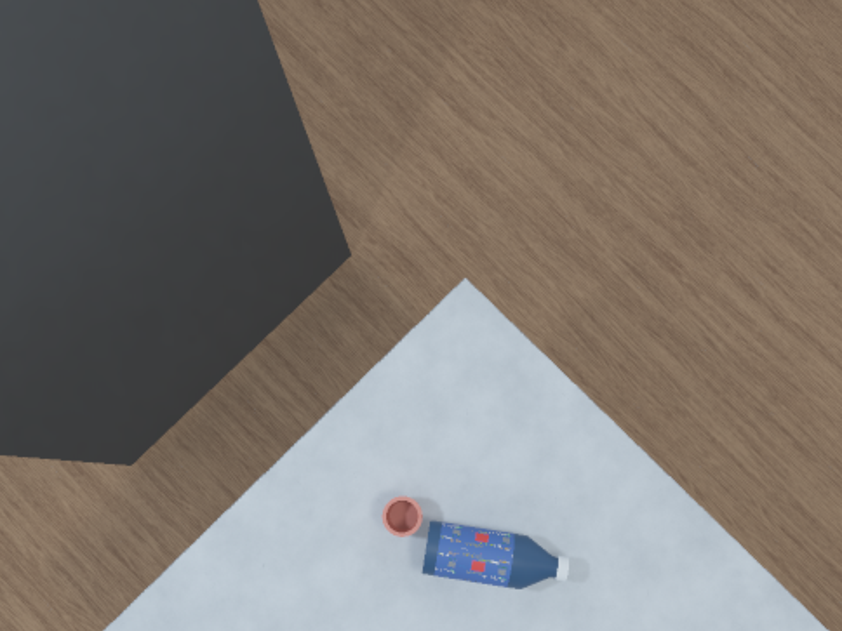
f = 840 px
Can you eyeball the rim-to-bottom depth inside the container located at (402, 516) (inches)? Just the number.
2.0
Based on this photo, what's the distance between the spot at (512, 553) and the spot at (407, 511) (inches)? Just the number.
6.0
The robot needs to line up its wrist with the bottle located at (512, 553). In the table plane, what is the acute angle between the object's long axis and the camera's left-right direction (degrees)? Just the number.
9
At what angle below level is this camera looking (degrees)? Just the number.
78
